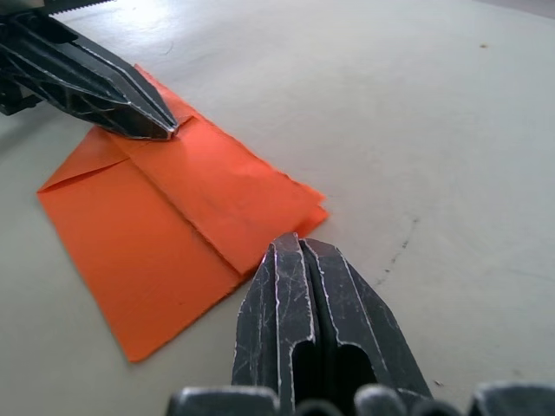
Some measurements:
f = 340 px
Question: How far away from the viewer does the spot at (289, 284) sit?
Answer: I'd say 2.8 in.

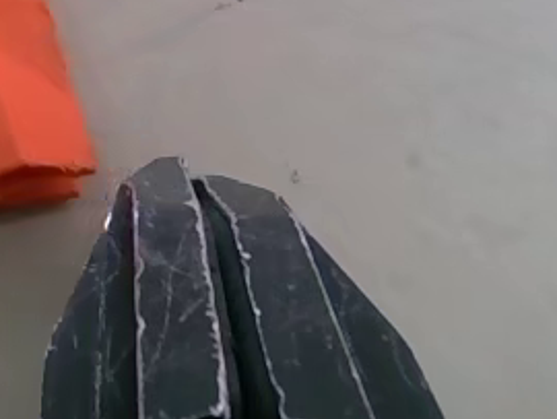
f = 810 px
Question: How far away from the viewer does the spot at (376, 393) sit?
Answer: I'd say 2.6 in.

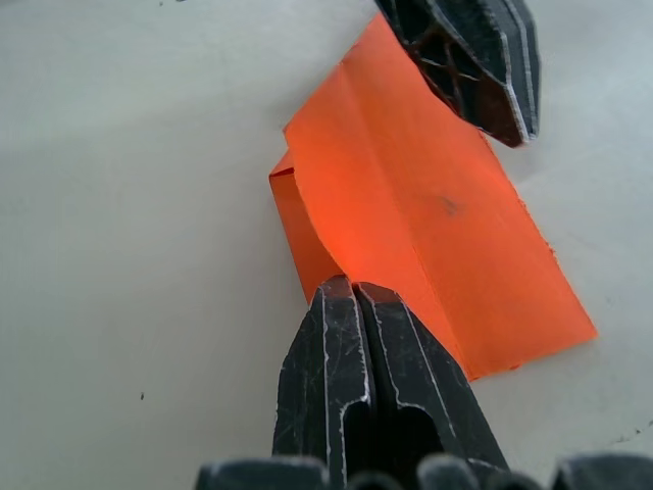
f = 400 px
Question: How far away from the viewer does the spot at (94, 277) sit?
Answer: I'd say 4.9 in.

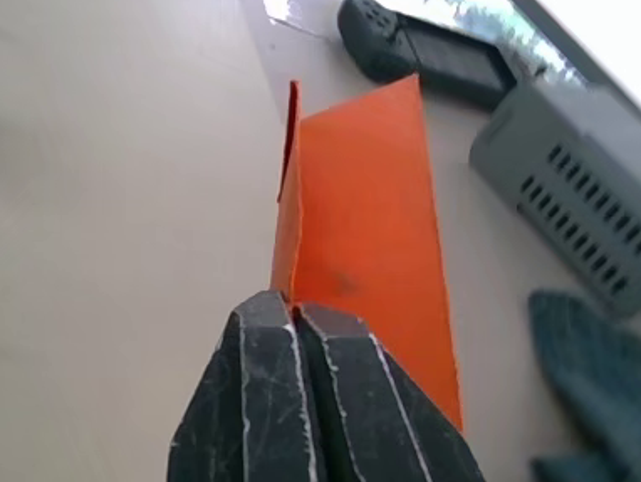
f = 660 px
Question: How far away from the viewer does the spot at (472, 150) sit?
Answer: I'd say 22.5 in.

